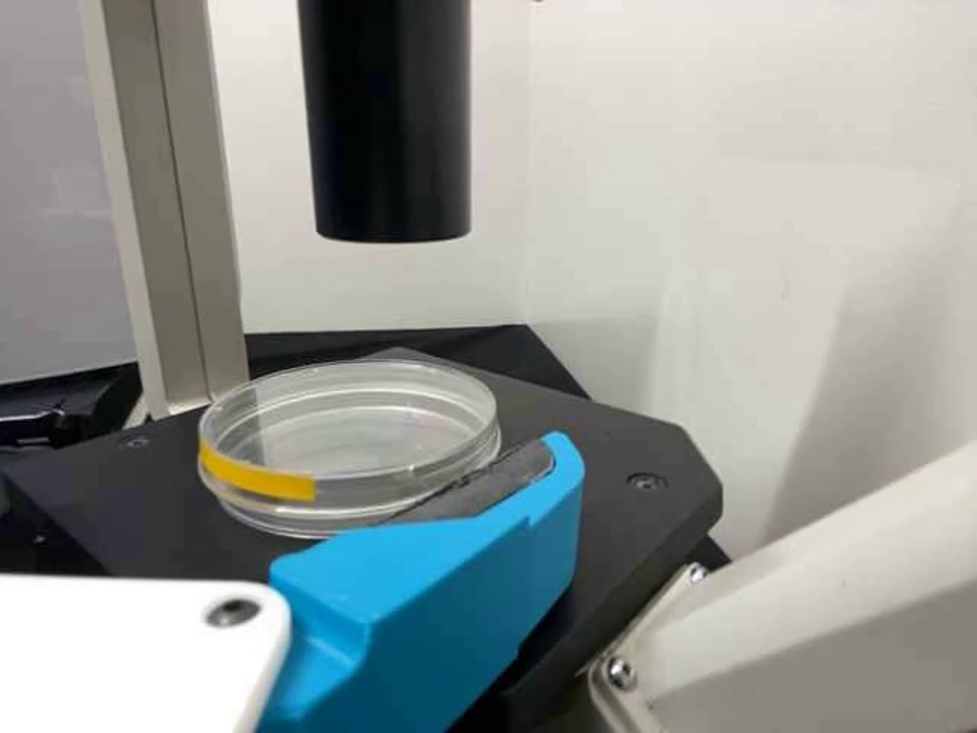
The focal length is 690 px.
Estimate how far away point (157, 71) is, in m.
0.264
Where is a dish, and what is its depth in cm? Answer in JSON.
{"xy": [348, 437], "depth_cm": 22.1}
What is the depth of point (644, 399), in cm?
62.7
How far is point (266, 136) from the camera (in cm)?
79.6
